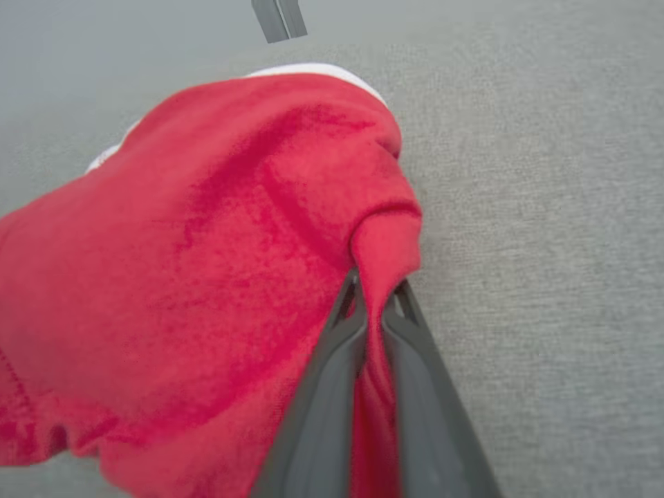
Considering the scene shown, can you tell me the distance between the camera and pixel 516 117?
0.170 metres

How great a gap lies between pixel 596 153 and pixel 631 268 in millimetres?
61

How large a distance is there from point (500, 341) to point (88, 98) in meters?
0.414

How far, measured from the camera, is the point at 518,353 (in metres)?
0.109

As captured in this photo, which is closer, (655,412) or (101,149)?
(655,412)

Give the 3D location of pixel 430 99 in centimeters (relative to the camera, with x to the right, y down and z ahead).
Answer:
(5.9, -8.8, 19.7)

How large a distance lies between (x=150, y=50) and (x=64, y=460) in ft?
2.367

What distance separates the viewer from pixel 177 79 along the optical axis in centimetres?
30.8

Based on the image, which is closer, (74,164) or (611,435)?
(611,435)

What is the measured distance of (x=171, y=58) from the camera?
649mm

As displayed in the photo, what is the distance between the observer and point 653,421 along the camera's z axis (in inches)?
3.49

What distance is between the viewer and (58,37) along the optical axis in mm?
648

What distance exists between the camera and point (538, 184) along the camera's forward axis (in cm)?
14.2

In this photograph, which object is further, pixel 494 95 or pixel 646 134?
pixel 494 95

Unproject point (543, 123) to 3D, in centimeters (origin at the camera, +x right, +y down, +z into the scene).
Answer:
(10.7, -6.4, 16.3)

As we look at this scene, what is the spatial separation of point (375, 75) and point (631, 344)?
207 mm

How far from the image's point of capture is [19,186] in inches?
10.43

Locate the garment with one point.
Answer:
(182, 262)
